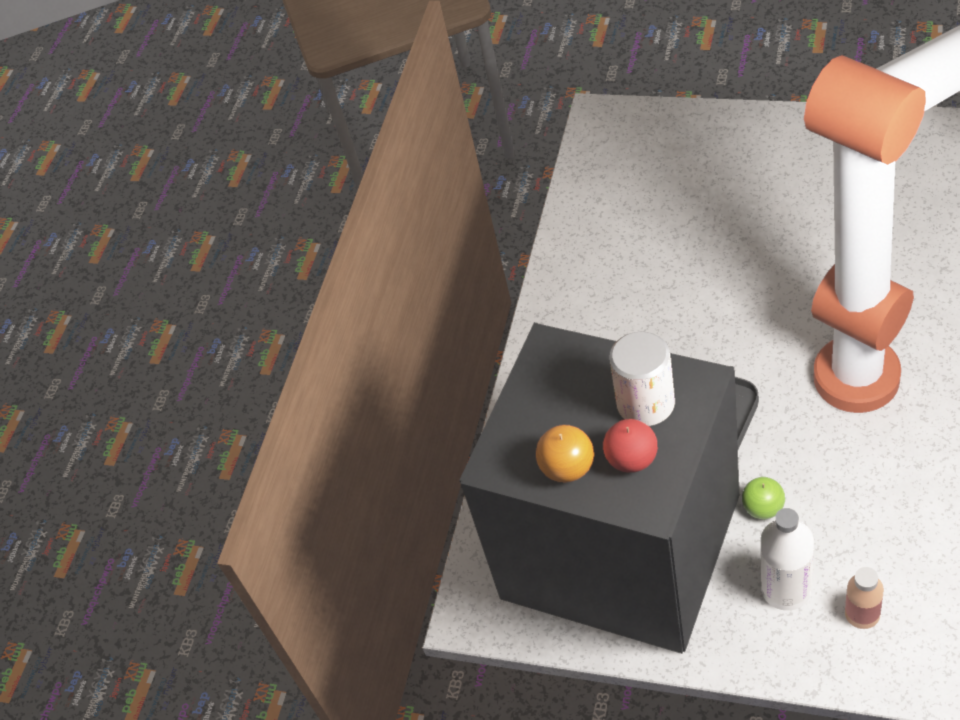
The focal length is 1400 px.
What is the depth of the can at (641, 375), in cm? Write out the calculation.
True span ≈ 12.2 cm
Opposite edges: (637, 332), (647, 424)
Apparent span = √((647 - 637)² + (424 - 332)²) = 93 px
Depth = focal length · true span / apparent span = 1400 · 12.2 / 93 = 183.7 cm
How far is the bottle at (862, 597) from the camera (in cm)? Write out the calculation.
True span ≈ 4.8 cm
Opposite edges: (846, 596), (882, 599)
Apparent span = √((882 - 846)² + (599 - 596)²) = 36 px
Depth = focal length · true span / apparent span = 1400 · 4.8 / 36 = 186.7 cm
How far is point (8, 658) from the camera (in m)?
2.912
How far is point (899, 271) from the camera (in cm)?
227.7
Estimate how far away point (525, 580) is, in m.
1.955
